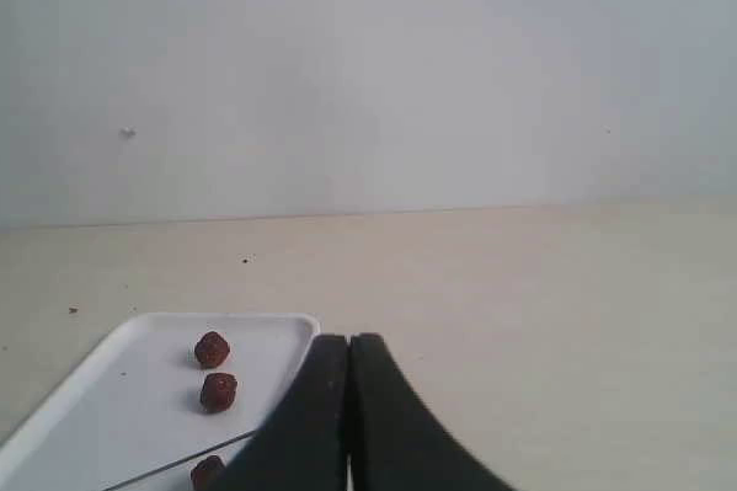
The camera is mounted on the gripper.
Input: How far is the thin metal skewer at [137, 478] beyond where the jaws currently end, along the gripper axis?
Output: The thin metal skewer at [137, 478]: 0.195 m.
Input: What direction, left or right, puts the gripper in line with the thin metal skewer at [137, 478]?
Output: Left.
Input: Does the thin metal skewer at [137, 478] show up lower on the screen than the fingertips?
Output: Yes.
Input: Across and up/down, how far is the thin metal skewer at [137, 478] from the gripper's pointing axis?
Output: It's 0.125 m left and 0.213 m down.
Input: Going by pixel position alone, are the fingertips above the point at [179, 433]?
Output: Yes.
